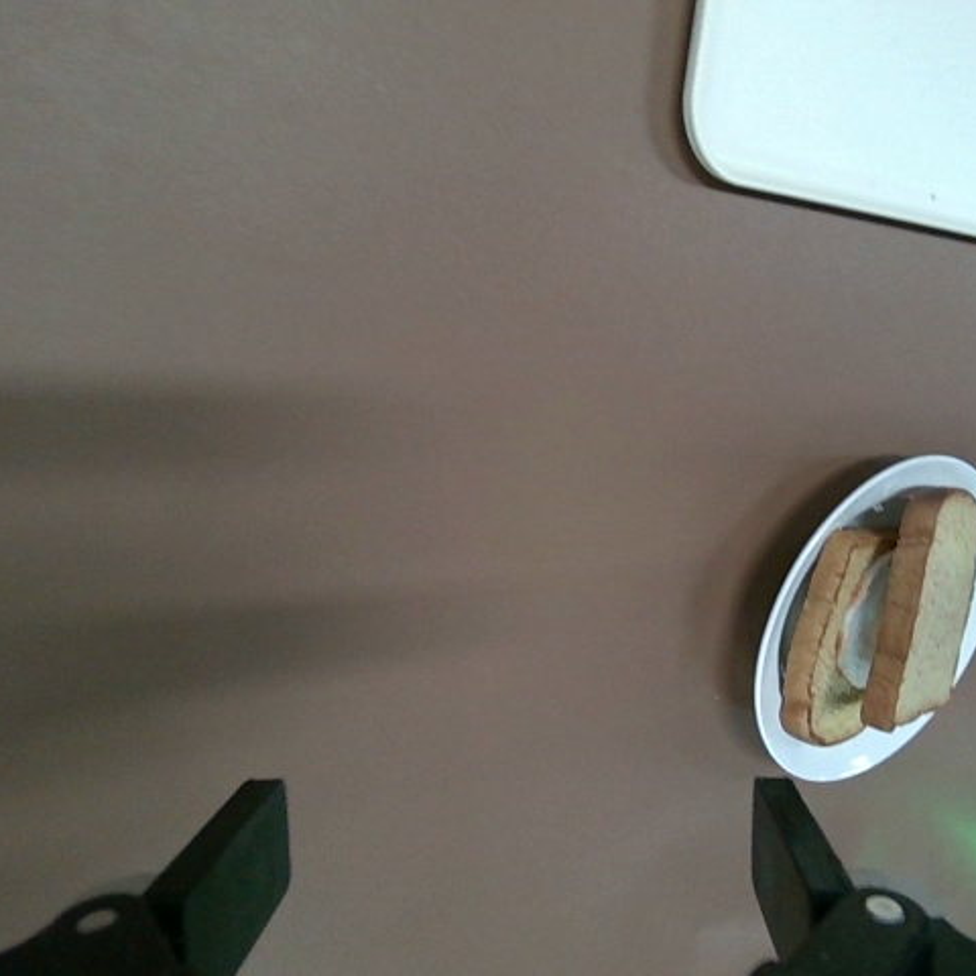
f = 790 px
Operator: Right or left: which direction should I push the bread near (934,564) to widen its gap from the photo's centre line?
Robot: right
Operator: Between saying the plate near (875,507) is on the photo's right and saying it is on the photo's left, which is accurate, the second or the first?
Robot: the first
